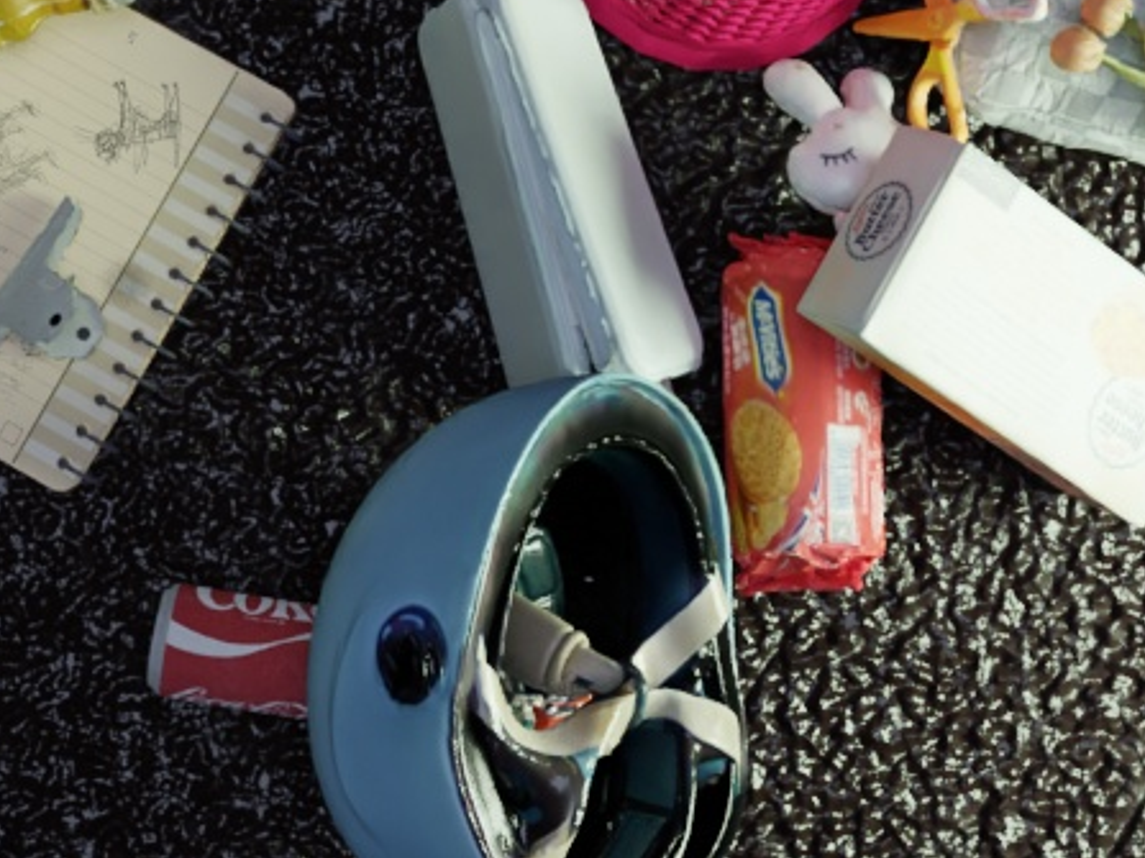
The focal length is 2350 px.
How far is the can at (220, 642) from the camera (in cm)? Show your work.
Endpoints: (152, 637), (308, 662)
True span ~ 7.5 cm
Apparent span = sqrt((308 - 152)**2 + (662 - 637)**2) = 158 px
Depth = focal length * true span / apparent span = 2350 * 7.5 / 158 = 111.6 cm
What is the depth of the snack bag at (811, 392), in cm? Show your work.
Endpoints: (797, 234), (806, 591)
True span ~ 17.3 cm
Apparent span = sqrt((806 - 797)**2 + (591 - 234)**2) = 357 px
Depth = focal length * true span / apparent span = 2350 * 17.3 / 357 = 113.9 cm
